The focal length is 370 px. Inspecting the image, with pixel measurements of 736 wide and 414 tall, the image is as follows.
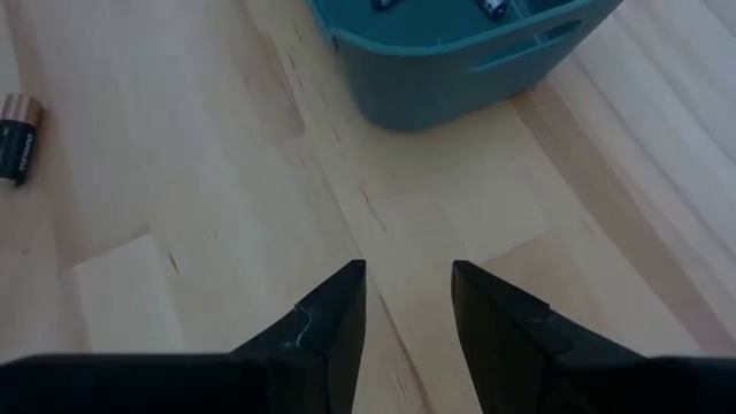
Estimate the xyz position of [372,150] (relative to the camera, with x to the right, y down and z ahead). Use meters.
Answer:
(0.000, -0.031, 0.201)

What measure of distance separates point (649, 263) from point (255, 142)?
0.209 meters

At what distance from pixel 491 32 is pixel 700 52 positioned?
180mm

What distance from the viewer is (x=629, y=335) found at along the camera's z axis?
0.172m

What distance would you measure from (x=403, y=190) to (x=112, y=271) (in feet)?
0.491

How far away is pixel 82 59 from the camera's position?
0.722 feet

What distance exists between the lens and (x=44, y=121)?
0.682 ft

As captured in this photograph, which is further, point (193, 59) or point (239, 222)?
point (193, 59)

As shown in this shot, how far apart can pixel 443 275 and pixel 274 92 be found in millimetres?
136

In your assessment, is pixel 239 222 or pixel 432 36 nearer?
pixel 239 222

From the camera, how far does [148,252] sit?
185 millimetres

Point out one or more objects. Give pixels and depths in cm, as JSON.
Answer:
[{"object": "loose copper-topped battery", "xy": [17, 137], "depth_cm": 19.4}]

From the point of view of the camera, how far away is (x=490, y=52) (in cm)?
13.8

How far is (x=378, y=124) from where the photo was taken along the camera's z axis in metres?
0.205

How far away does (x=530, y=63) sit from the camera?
0.548ft

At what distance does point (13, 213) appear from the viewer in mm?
192

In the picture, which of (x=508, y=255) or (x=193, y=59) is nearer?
(x=508, y=255)

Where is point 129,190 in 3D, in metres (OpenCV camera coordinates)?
(-0.127, -0.010, 0.195)
